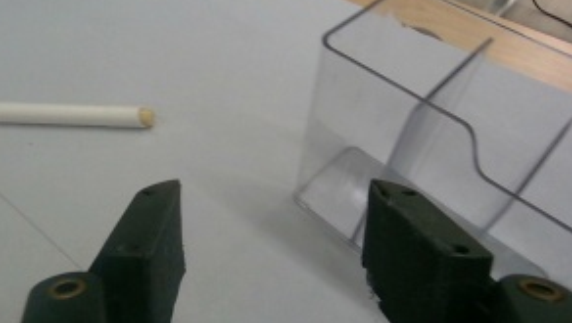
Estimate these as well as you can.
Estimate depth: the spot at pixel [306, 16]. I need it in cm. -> about 35.7cm
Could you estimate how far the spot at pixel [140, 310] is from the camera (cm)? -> about 7.0cm
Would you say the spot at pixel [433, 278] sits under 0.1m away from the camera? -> yep
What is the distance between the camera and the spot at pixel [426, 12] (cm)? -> about 21.0cm
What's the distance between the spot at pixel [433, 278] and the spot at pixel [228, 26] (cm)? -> about 30.1cm
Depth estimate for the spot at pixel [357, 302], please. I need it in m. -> about 0.207m
